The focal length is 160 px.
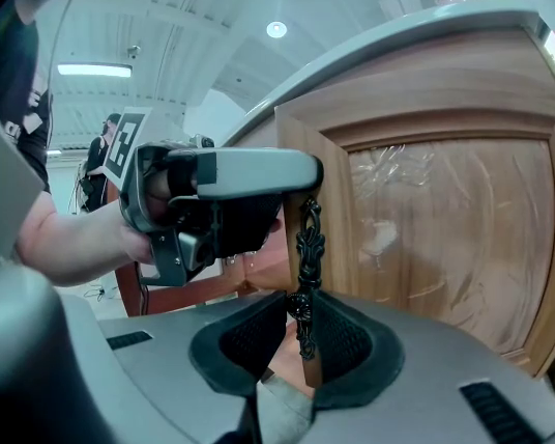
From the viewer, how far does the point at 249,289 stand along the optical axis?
16.23 inches

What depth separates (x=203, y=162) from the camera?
0.08 meters

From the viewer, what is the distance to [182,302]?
0.30 m

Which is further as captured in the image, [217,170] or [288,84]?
[288,84]

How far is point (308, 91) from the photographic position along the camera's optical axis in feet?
0.58

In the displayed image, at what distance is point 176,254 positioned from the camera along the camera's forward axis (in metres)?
0.10

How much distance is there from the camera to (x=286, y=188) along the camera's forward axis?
8.7 cm

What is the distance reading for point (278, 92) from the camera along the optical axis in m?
0.20

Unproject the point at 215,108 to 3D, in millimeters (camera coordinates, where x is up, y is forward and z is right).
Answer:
(2700, 3205, -1571)

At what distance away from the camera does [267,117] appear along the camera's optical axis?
9.67 inches

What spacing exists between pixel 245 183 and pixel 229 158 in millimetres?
17

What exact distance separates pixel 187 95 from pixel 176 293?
3.65 meters

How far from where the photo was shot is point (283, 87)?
0.19 meters

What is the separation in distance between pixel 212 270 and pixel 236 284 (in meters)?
0.08

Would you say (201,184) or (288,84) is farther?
(288,84)

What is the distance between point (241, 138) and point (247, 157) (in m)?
0.28

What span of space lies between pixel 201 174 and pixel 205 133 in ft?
12.25

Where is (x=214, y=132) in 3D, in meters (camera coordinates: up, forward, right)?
(1.996, 3.180, -1.468)

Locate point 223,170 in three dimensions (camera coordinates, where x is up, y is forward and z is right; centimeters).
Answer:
(2.8, 8.5, -3.1)

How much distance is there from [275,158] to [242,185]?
24mm
